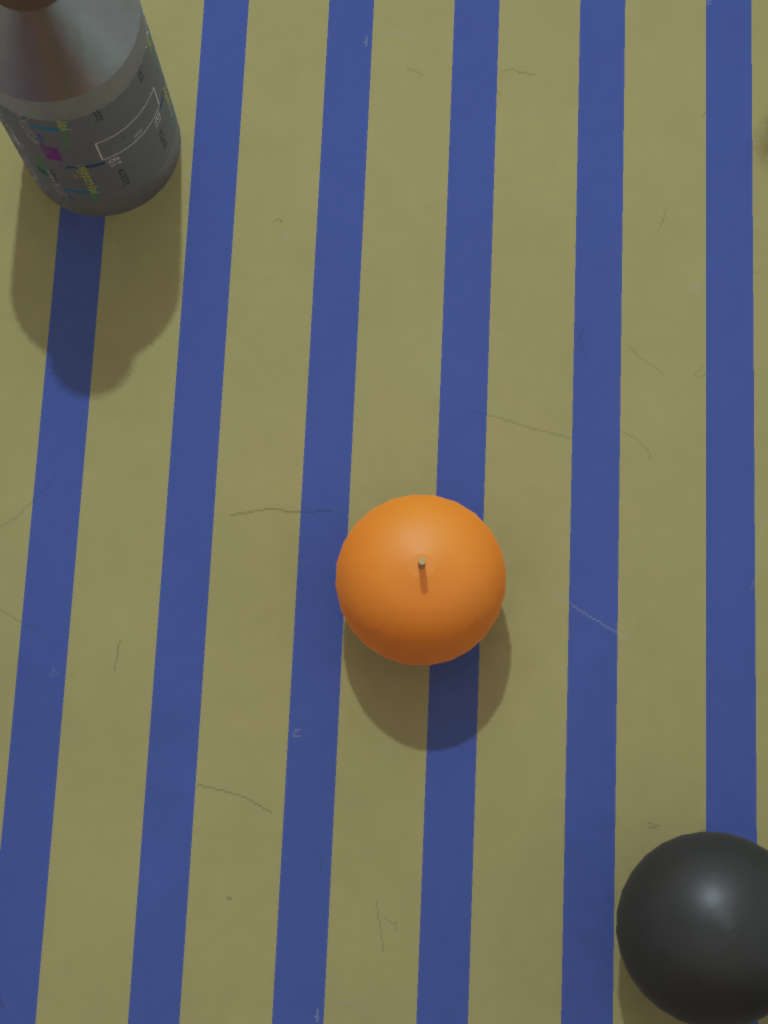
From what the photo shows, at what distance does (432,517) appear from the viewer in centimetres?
53.2

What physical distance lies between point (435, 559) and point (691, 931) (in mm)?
147

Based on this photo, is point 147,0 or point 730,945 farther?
point 147,0

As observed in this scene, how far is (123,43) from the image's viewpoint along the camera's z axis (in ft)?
1.697

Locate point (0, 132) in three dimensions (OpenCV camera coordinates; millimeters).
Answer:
(-155, -153, 620)

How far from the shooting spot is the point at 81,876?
1.833 ft

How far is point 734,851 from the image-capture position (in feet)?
1.665

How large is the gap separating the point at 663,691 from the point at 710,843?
0.240ft

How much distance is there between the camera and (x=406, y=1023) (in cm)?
54.7

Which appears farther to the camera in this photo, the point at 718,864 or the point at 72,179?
the point at 72,179

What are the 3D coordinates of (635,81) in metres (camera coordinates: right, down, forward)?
(0.102, -0.174, 0.621)

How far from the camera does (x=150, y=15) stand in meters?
0.630

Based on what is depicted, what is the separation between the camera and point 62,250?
1.998ft

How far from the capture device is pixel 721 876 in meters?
0.498

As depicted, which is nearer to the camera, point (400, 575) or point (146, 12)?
point (400, 575)

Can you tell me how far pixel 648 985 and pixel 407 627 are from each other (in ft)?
0.467

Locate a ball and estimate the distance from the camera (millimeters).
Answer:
(699,928), 491 millimeters

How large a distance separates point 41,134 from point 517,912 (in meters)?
0.326
